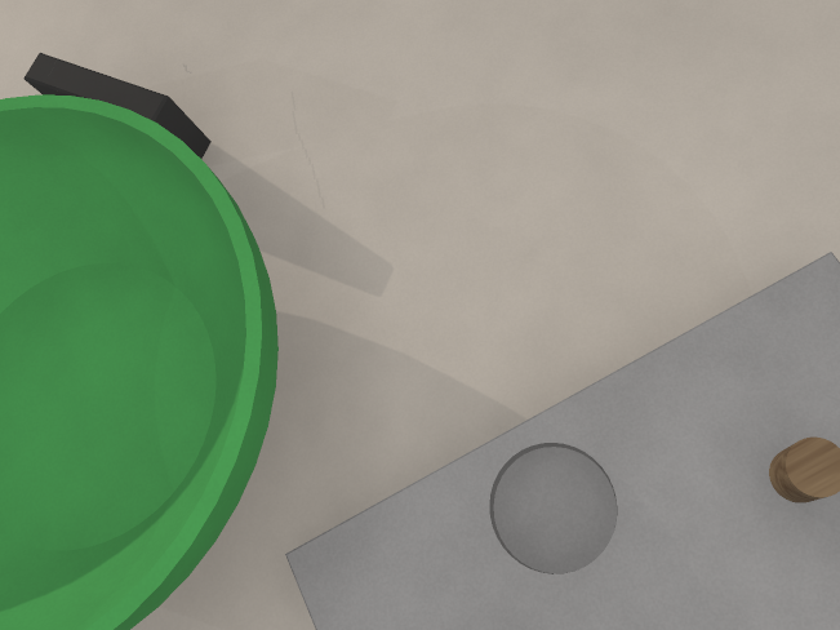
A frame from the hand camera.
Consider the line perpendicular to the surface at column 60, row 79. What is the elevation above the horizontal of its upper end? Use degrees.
~90 deg
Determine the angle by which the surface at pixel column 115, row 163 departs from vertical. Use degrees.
~29 deg
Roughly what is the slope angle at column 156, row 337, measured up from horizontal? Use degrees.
~0 deg
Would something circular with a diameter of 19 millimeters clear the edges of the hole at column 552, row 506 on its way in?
yes
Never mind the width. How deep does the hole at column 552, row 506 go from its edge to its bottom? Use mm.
~9 millimeters
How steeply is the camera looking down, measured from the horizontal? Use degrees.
~70 deg
